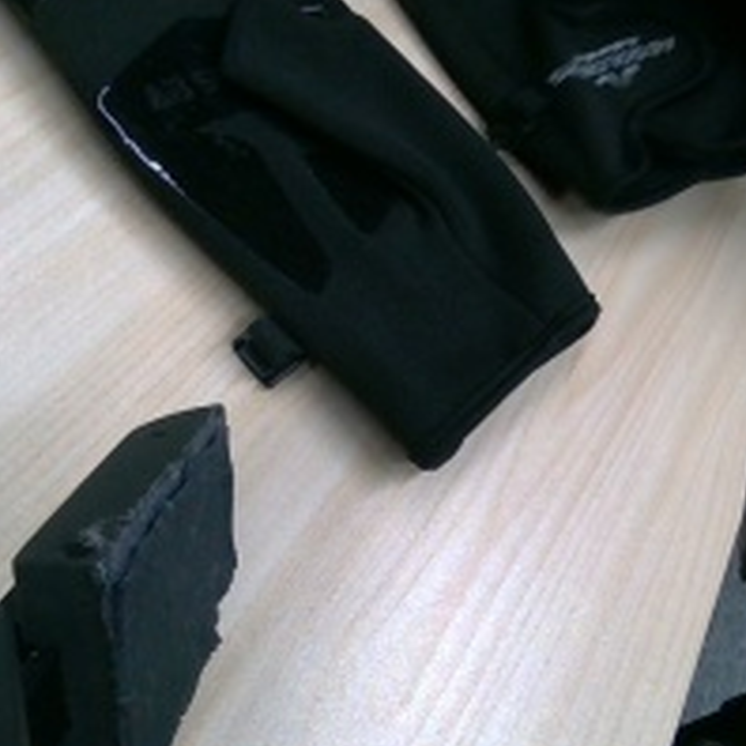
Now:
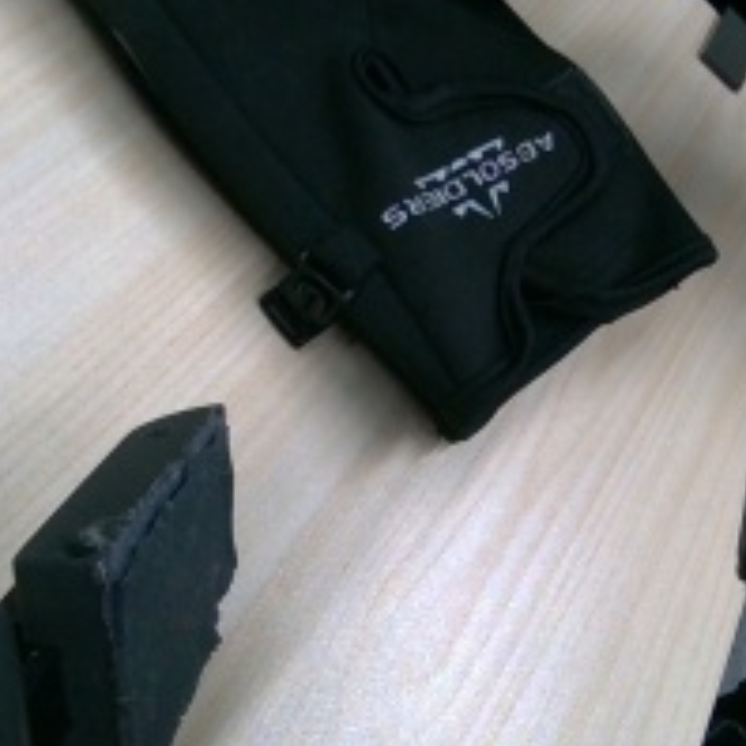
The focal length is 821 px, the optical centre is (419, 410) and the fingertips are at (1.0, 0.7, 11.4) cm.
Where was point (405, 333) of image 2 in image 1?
[370, 370]
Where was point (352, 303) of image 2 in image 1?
[317, 345]
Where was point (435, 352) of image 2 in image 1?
[400, 388]
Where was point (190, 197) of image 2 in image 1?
[163, 253]
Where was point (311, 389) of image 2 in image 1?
[287, 424]
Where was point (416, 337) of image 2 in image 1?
[384, 373]
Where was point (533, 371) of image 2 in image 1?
[487, 406]
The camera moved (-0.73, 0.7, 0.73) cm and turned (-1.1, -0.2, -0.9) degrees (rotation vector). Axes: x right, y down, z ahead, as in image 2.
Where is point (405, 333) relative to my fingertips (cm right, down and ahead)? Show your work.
In image 1: (370, 370)
Lens distortion: small
Corrected for the turn = (370, 370) rotated by (1.1, 0.2, 0.9) degrees = (374, 353)
Parallax in x = 374 - 405 = -31 px
Pixels from centre = 374 - 419 = -45 px
Depth = (focal length · move right - pixels from centre · move ahead) / parallax = (821 · (-0.73) - (-45) · 0.73) / (-31) = (-599.33 - (-32.85)) / (-31) = -566.48 / (-31) = 18.3 cm
Right of the camera = (x - centre x) · depth / focal length = (405 - 419) · 18.3 / 821 = -0.3 cm
Down from the camera = (y - centre y) · depth / focal length = (333 - 410) · 18.3 / 821 = -1.7 cm
From the fingertips = (right, down, depth) - fingertips = (-0.3, -1.7, 18.3) - (1.0, 0.7, 11.4) = (-1.3, -2.4, 6.9) cm
Between the fingers? no
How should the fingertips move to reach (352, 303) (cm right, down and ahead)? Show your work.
In image 1: (317, 345)
Lens distortion: small
Corrected for the turn = (317, 345) rotated by (1.1, 0.2, 0.9) degrees = (321, 328)
Parallax in x = 321 - 352 = -31 px
Pixels from centre = 321 - 419 = -98 px
Depth = (focal length · move right - pixels from centre · move ahead) / parallax = (821 · (-0.73) - (-98) · 0.73) / (-31) = (-599.33 - (-71.54)) / (-31) = -527.79 / (-31) = 17.0 cm
Right of the camera = (x - centre x) · depth / focal length = (352 - 419) · 17.0 / 821 = -1.4 cm
Down from the camera = (y - centre y) · depth / focal length = (303 - 410) · 17.0 / 821 = -2.2 cm
From the fingertips = (right, down, depth) - fingertips = (-1.4, -2.2, 17.0) - (1.0, 0.7, 11.4) = (-2.4, -2.9, 5.6) cm
Between the fingers? no
